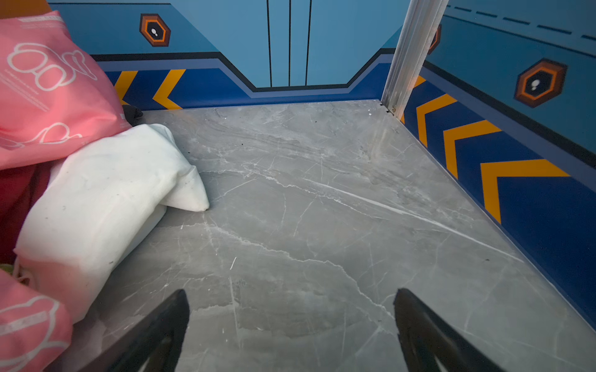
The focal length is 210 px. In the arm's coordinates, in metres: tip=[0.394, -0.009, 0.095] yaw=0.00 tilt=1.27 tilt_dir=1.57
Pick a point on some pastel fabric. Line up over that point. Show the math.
Pastel fabric: at (59, 97)
Going straight down, the gripper lands at: (287, 342)
Offset right in the picture: about -0.218 m
Offset up in the picture: about 0.163 m
Picture right, in the arm's axes = (cos(yaw), sin(yaw)) = (cos(0.00), sin(0.00)) = (1.000, 0.000)
Picture up, in the arm's axes = (-sin(yaw), cos(yaw)) = (0.000, 1.000)
Move = offset right * picture right + offset up * picture up = -0.218 * (1.000, 0.000) + 0.163 * (0.000, 1.000) = (-0.218, 0.163) m
Target = tip + move = (0.394, -0.009) + (-0.218, 0.163) = (0.176, 0.154) m
Length of the move = sqrt((-0.218)^2 + 0.163^2) = 0.272 m
Lined up before the move (within 0.02 m)? 0.272 >= 0.02, so no
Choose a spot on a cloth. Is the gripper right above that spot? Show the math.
Cloth: at (131, 172)
Going straight down, the gripper lands at: (287, 342)
Offset right in the picture: about -0.141 m
Offset up in the picture: about 0.108 m
Picture right, in the arm's axes = (cos(yaw), sin(yaw)) = (cos(0.00), sin(0.00)) = (1.000, 0.000)
Picture up, in the arm's axes = (-sin(yaw), cos(yaw)) = (0.000, 1.000)
Move = offset right * picture right + offset up * picture up = -0.141 * (1.000, 0.000) + 0.108 * (0.000, 1.000) = (-0.141, 0.108) m
Target = tip + move = (0.394, -0.009) + (-0.141, 0.108) = (0.253, 0.099) m
Length of the move = sqrt((-0.141)^2 + 0.108^2) = 0.178 m
Lined up (within 0.02 m)? 0.178 >= 0.02, so no
